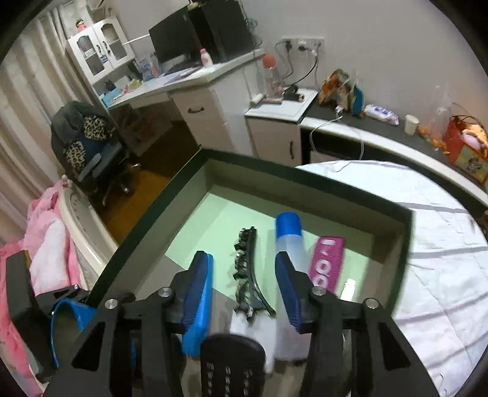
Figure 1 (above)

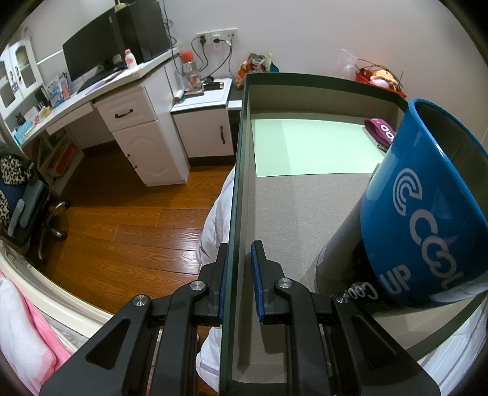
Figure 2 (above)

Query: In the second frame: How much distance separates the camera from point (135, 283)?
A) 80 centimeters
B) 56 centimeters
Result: A
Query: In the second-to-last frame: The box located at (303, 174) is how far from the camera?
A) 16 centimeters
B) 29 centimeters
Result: A
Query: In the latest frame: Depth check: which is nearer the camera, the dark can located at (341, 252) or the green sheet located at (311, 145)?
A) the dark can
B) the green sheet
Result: A
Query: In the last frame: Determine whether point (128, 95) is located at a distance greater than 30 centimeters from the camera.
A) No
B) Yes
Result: B
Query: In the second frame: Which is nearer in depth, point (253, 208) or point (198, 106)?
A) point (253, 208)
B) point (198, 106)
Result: A
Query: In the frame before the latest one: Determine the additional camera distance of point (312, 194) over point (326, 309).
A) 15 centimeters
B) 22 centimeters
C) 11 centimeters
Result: C
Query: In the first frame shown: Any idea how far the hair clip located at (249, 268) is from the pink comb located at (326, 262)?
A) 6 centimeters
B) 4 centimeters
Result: A
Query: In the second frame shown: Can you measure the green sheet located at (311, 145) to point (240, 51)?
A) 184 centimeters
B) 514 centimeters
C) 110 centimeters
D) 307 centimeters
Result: C
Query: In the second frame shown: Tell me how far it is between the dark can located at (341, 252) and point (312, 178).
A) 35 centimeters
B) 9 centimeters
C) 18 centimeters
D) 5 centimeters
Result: B
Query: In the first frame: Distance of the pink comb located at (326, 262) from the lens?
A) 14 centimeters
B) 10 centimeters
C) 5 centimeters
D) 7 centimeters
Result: A
